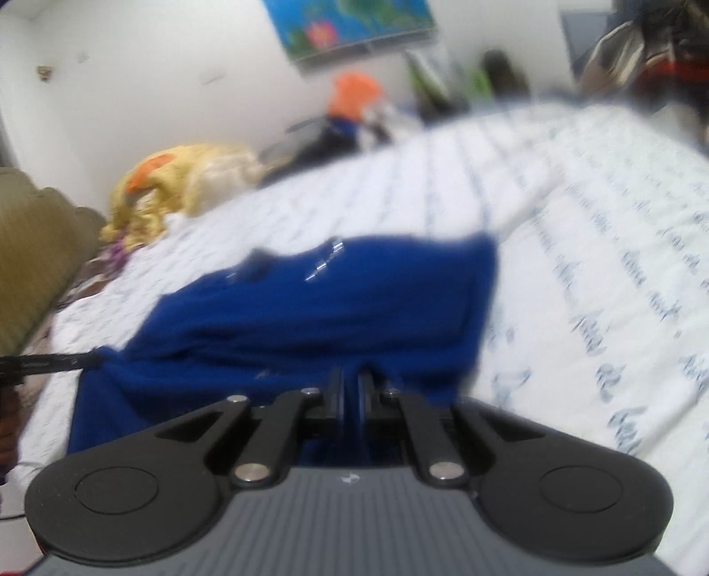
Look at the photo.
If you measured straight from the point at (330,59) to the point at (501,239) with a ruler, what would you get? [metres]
2.32
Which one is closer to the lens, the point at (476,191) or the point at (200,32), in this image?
point at (476,191)
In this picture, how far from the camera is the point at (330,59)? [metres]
1.91
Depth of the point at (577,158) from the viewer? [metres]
0.39
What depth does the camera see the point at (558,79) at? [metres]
1.68
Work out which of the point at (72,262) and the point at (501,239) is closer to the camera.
point at (501,239)
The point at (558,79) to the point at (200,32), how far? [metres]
2.57
